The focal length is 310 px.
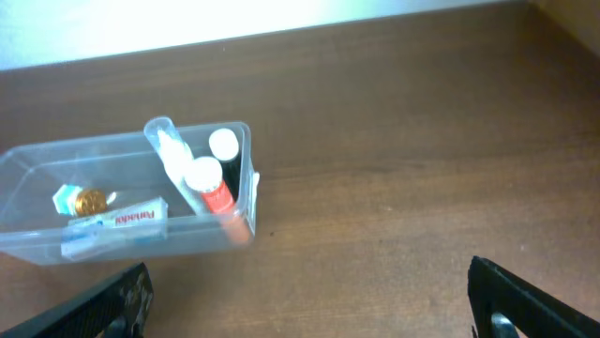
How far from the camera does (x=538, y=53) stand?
1.827ft

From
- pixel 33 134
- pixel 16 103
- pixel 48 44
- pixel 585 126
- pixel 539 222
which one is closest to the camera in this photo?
pixel 539 222

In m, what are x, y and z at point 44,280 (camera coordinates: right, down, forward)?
(-0.320, 0.142, 0.381)

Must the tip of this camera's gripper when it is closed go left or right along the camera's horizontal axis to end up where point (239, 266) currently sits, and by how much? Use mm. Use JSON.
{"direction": "left", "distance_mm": 70}

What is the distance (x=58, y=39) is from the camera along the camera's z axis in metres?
0.66

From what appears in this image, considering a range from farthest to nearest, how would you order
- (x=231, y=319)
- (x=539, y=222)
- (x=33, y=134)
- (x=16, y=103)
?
(x=16, y=103)
(x=33, y=134)
(x=539, y=222)
(x=231, y=319)

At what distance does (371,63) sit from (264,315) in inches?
18.84

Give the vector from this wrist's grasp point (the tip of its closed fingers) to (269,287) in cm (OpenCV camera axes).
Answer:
(-3.2, 10.3, 25.5)

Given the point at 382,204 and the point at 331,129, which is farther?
the point at 331,129

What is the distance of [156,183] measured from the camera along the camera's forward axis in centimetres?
45.4

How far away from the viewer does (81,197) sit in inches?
15.83

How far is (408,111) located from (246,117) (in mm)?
272

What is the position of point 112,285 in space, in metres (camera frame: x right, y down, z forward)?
(-0.048, 0.030, 0.078)

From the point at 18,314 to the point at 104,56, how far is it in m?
0.56

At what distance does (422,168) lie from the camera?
0.43m

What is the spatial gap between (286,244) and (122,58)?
1.970 ft

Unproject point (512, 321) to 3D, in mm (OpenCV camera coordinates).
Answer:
(49, 35, 68)

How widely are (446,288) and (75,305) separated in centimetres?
35.5

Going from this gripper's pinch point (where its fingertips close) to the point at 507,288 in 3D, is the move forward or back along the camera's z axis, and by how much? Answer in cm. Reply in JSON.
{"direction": "back", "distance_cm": 2.3}

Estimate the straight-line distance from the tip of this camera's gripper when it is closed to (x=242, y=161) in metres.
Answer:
0.25

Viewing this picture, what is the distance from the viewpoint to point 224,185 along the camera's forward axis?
0.30 metres

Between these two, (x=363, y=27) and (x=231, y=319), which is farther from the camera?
(x=363, y=27)

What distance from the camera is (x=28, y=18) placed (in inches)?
24.54

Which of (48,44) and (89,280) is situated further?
(48,44)

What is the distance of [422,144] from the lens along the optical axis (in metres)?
0.45

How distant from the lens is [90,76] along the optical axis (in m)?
0.65

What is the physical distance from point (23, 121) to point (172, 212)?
0.42 m
